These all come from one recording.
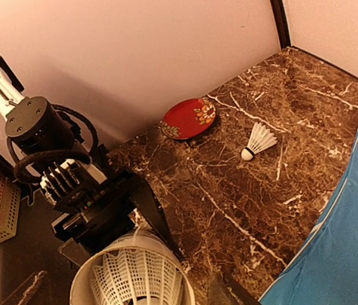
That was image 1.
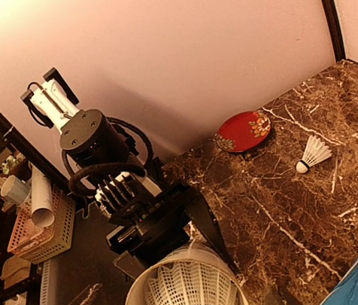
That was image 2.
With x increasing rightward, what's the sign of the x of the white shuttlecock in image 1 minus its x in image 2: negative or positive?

Negative

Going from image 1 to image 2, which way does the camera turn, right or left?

Left

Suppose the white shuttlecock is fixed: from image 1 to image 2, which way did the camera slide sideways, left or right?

Left

